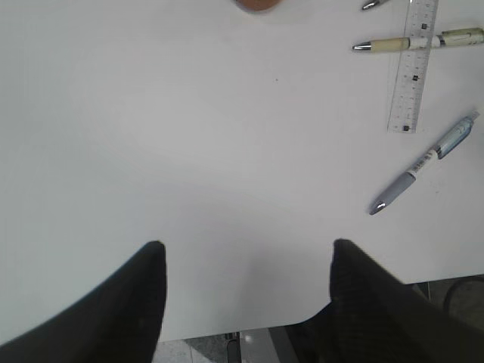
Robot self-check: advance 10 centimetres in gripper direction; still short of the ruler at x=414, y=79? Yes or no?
Yes.
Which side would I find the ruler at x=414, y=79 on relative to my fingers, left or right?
Right, judging by the image.
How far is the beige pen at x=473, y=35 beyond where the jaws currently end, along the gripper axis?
The beige pen at x=473, y=35: 29.5 centimetres.
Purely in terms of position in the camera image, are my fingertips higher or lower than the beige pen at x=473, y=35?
The fingertips are lower in the camera image.
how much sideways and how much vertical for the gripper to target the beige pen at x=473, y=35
Move 22.4 centimetres to the right and 6.3 centimetres up to align with the beige pen at x=473, y=35.
